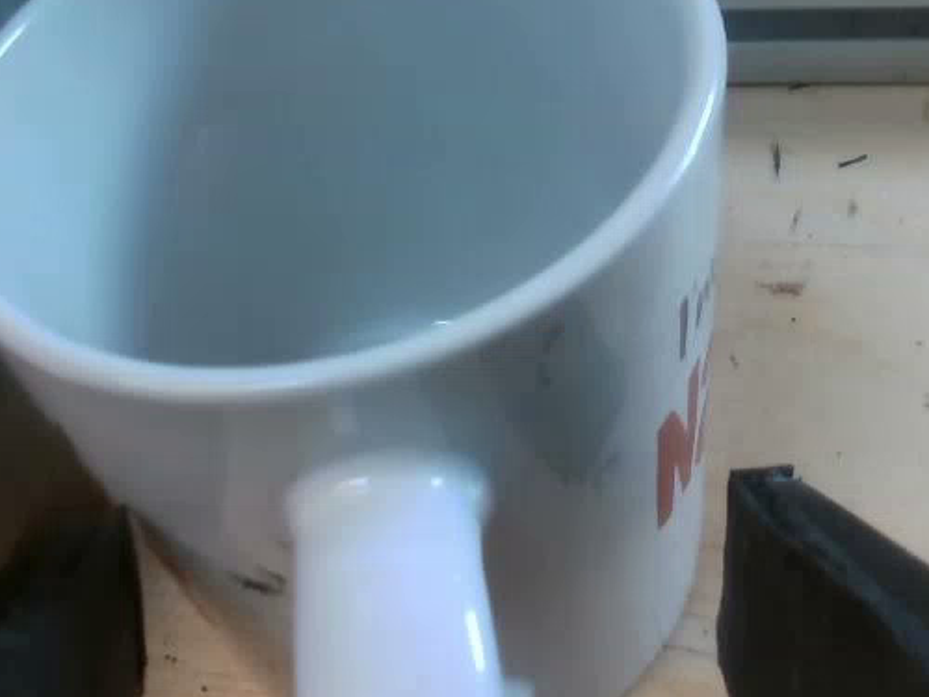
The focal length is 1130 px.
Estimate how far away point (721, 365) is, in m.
0.198
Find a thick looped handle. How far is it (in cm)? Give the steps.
Pixel: (387, 599)
Edge pixels: (294, 607), (488, 600)
Size in the image = sqrt((488 - 294)**2 + (607 - 600)**2) = 194 px
Actual size ~ 1.7 cm
Depth = focal length * actual size / size in the image = 1130 * 1.7 / 194 = 9.9 cm
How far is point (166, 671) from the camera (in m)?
0.179
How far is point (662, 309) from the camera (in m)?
0.109
